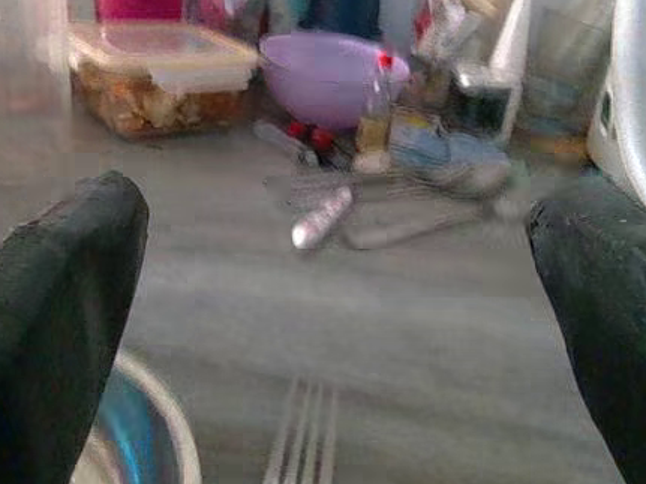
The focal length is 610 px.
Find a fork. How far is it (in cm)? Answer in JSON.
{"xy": [300, 462], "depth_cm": 21.3}
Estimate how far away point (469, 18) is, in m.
0.599
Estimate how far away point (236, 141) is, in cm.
49.6
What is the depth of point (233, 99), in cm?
49.1
